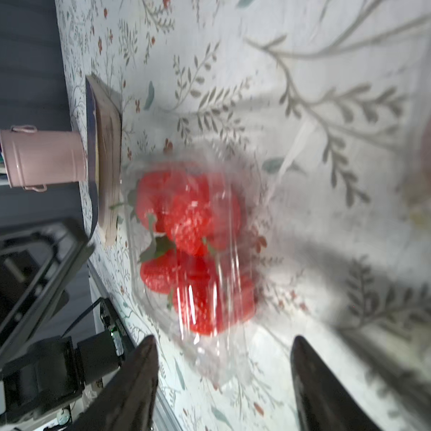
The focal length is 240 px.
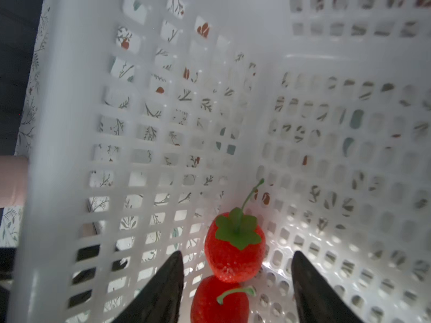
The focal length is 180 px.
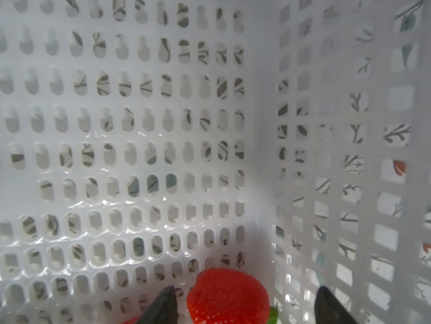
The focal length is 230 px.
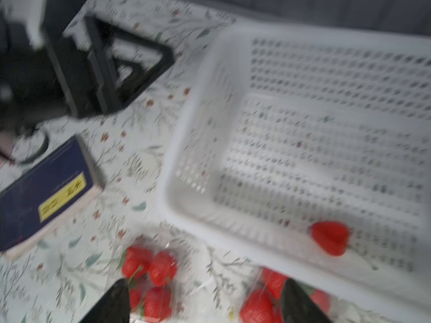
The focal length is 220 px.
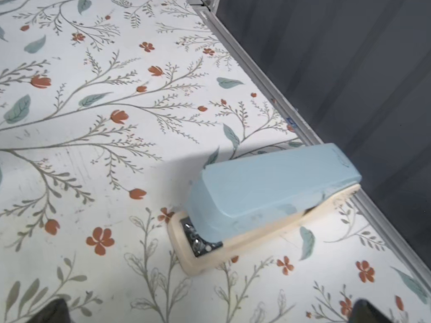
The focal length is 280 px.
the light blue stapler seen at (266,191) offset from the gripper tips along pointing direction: 3.0 in.
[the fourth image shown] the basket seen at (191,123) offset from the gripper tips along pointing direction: 7.8 in.
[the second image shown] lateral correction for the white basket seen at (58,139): Left.
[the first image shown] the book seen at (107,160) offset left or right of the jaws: Left by 5.6 in.
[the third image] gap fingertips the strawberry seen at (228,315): 1.1 in.
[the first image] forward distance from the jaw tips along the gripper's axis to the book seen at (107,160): 8.4 in.
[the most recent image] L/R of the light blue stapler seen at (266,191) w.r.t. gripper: Right.
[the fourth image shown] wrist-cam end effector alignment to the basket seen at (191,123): Left by 0.9 in and up by 0.3 in.
